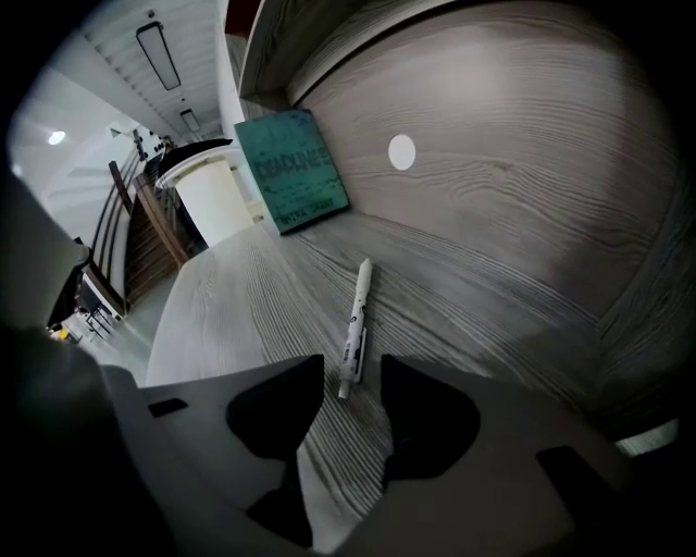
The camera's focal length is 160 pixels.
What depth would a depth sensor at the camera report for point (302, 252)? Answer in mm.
248
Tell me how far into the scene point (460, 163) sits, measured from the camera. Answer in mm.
140
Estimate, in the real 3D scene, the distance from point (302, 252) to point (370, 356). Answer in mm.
188
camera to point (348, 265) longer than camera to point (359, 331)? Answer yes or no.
Yes
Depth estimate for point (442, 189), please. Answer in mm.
177
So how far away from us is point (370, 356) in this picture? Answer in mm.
114
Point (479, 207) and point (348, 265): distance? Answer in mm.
169
